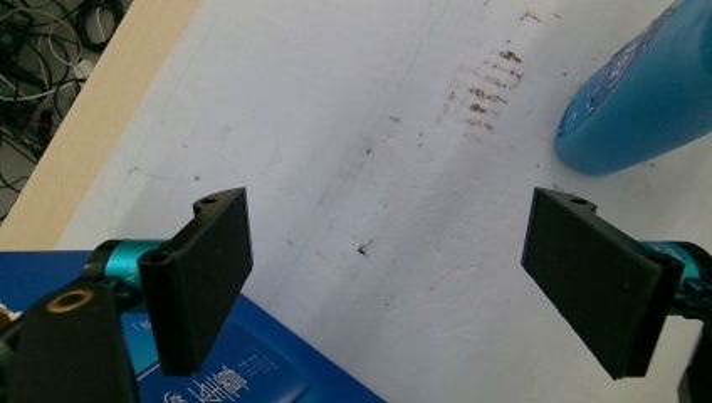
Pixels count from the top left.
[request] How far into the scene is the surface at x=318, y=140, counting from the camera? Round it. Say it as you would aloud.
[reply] twelve inches
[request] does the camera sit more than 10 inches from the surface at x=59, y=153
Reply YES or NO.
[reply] YES
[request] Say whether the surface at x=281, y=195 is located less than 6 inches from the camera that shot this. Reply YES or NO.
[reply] NO
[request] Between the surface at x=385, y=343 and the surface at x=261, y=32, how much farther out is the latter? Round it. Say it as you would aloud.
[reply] two inches
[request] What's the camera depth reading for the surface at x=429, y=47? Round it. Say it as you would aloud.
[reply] eleven inches
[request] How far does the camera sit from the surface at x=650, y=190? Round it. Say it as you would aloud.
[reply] ten inches
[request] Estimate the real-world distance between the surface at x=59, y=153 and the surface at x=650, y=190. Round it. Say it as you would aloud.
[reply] twenty inches
